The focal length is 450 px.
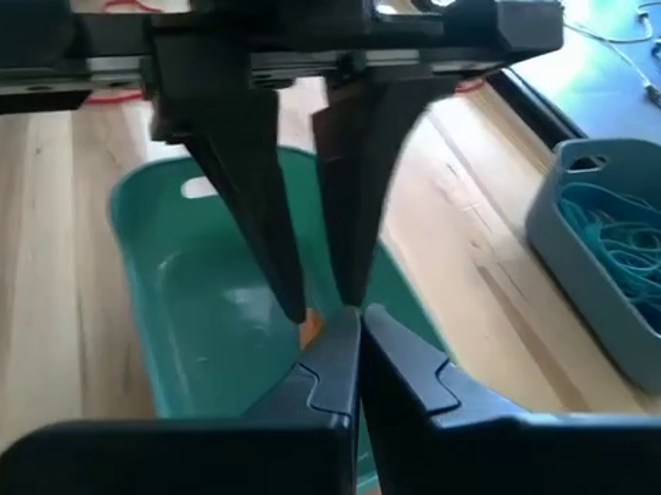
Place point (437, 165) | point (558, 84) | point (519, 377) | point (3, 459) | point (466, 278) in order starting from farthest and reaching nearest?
point (558, 84), point (437, 165), point (466, 278), point (519, 377), point (3, 459)

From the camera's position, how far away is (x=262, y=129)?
0.120 meters

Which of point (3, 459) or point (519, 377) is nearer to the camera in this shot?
point (3, 459)

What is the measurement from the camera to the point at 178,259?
232 millimetres

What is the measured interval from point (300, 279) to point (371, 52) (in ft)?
0.239

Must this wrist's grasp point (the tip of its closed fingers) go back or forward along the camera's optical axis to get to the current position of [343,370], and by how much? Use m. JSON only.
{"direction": "back", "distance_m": 0.039}

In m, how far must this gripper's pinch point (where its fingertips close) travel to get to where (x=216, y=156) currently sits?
0.058

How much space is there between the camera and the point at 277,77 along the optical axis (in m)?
0.140

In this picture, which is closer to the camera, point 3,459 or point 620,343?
point 3,459

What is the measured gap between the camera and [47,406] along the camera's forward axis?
18.1cm

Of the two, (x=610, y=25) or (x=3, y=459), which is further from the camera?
(x=610, y=25)

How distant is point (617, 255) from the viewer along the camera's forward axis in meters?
0.264

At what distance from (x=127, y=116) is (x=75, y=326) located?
0.161 meters

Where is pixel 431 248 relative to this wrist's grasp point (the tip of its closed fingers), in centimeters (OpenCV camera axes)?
(5.5, -1.8, 17.3)

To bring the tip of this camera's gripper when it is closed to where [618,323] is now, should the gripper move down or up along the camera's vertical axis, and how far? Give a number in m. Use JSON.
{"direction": "down", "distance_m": 0.022}

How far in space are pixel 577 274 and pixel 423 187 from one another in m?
0.112

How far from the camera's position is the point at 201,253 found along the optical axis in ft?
0.780

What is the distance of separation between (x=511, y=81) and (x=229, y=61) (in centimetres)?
36.9

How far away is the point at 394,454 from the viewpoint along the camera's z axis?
0.074 meters

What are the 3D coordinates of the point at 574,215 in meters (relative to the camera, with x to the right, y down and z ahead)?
(0.150, -0.020, 0.277)

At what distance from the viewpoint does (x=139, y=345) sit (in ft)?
0.672

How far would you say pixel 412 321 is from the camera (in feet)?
0.595

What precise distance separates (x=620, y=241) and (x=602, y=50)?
3.197 meters

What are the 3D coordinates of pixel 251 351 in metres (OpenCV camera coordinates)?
(-0.038, 0.049, 0.212)

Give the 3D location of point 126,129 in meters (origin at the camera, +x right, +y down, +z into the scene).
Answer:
(-0.136, -0.078, 0.294)

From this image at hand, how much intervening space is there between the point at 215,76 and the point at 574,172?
0.848 ft

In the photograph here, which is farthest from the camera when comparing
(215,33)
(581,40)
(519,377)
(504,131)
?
(581,40)
